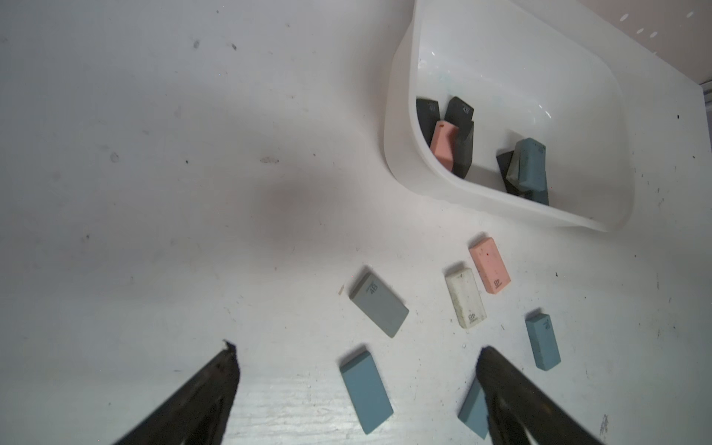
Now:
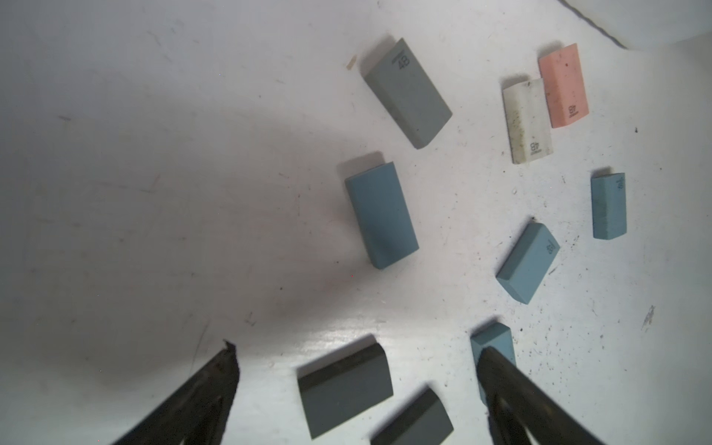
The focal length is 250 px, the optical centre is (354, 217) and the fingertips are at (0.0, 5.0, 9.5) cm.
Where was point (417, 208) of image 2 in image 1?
[391, 376]
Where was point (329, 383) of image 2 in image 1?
out of view
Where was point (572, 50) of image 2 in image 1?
[490, 243]
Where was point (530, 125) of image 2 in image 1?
[466, 303]
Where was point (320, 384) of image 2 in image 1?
out of view
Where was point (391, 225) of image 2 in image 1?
[373, 400]
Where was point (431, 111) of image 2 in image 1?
[394, 314]
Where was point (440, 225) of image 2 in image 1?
[409, 385]
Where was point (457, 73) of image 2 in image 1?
[412, 275]
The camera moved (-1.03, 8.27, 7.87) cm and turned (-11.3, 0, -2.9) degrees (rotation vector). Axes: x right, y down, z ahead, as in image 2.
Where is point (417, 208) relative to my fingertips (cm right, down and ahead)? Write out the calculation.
Same point in image 1: (391, 376)
Lens distortion: small, but non-square pixels can throw off triangulation
Depth ≈ 13.8 cm
Right of the camera = (x − centre x) × depth ÷ focal length = (417 − 354) × 13.8 ÷ 250 = 3.5 cm
Down from the camera = (y − centre y) × depth ÷ focal length = (208 − 217) × 13.8 ÷ 250 = -0.5 cm
From the fingertips = (right, down, depth) − fingertips = (3.5, -0.5, 13.8) − (0.0, 5.0, 9.5) = (3.5, -5.5, 4.3) cm
Is that point where the fingertips would close? no
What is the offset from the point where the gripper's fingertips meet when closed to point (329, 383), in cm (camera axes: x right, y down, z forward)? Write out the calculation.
Same point in image 1: out of view, so can't triangulate
Depth ≈ 11.7 cm
Right of the camera ≈ -1.2 cm
Down from the camera ≈ 7.3 cm
From the fingertips = (right, down, depth) − fingertips = (-1.2, 7.3, 11.7) − (0.0, 5.0, 9.5) = (-1.2, 2.3, 2.2) cm
Is that point where the fingertips would close? no
